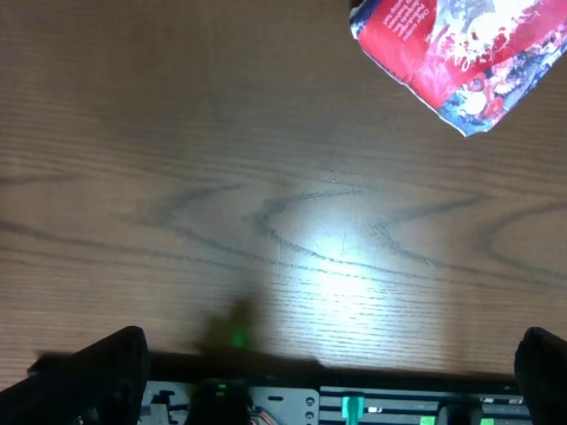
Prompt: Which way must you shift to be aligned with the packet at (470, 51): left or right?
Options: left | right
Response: right

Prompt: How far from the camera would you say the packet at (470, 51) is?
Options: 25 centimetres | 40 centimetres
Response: 25 centimetres

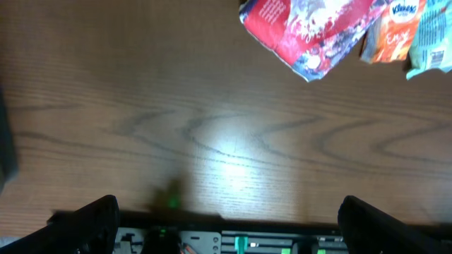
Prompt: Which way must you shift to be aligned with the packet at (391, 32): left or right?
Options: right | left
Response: right

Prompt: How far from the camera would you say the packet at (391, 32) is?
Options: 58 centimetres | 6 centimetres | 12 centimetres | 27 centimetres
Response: 27 centimetres

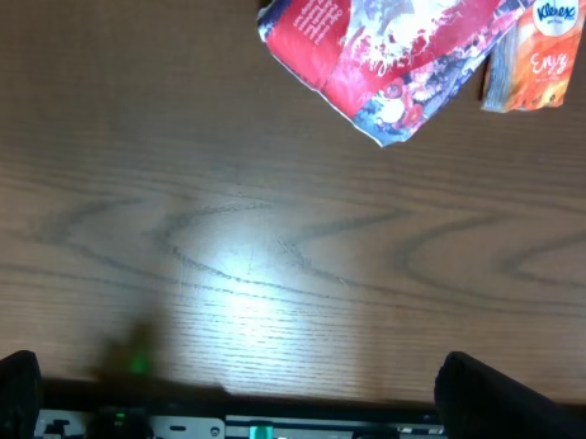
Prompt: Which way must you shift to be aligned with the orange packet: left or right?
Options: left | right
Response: right

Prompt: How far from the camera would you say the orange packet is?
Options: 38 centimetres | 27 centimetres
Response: 27 centimetres

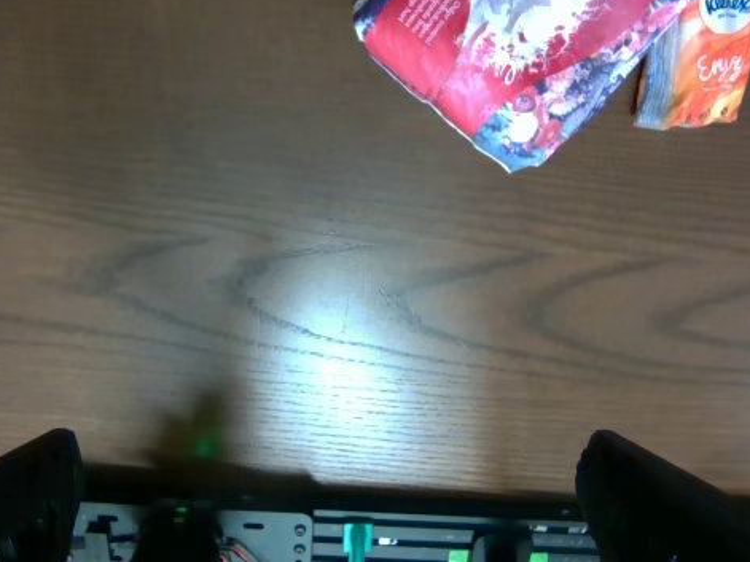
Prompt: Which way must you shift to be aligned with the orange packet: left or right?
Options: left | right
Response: right

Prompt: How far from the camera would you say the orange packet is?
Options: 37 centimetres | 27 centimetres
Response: 27 centimetres

